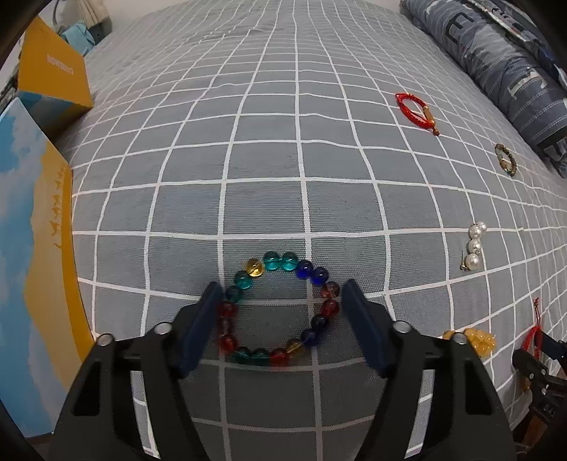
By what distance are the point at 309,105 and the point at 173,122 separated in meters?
0.127

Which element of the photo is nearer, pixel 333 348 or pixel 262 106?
pixel 333 348

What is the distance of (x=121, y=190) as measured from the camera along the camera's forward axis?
132 millimetres

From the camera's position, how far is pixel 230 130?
0.515ft

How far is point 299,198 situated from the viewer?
0.131 m

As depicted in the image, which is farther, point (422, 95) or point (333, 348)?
point (422, 95)

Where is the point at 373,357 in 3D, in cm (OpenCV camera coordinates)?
(3.4, 4.6, 6.7)

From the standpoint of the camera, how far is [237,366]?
9.5 cm

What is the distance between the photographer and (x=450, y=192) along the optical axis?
0.140 m

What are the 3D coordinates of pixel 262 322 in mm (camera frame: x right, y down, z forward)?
(-10, 46, 105)

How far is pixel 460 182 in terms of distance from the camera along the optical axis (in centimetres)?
14.6

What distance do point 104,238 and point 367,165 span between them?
199 millimetres

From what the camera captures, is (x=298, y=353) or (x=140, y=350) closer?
(x=140, y=350)

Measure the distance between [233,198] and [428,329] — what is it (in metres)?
0.147

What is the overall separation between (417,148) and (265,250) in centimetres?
16.3

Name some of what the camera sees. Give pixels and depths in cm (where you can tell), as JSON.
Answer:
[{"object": "folded quilt", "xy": [496, 64]}, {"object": "grey checked bedspread", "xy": [284, 160], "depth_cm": 14.3}]

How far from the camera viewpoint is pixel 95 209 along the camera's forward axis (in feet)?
0.413

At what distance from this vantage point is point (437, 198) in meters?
0.137
